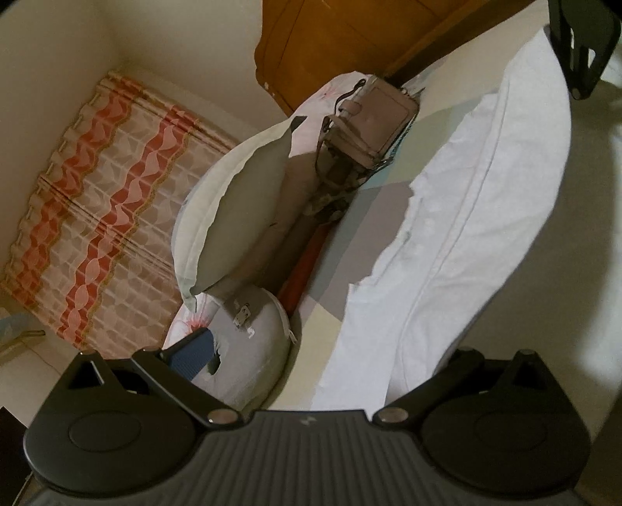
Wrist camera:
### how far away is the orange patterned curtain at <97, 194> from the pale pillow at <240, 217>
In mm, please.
Roughly 2225 mm.

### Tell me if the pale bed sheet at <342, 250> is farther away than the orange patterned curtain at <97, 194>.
No.

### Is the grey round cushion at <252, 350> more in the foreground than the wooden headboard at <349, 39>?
Yes.

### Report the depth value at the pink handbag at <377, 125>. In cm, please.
Roughly 56.9 cm.

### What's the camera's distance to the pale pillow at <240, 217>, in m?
Roughly 0.552 m.

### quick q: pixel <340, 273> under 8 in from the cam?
No.

